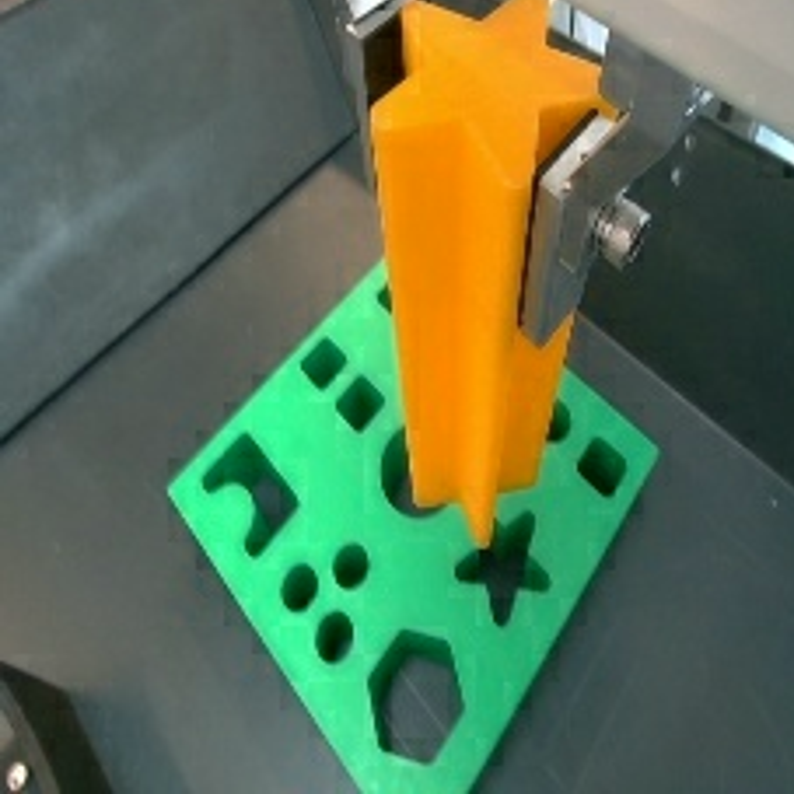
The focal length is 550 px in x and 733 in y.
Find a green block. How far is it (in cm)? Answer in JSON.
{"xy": [634, 459], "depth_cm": 35.5}
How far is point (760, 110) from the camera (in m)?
0.069
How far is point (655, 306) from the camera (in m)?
0.404
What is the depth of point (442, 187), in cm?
13.1
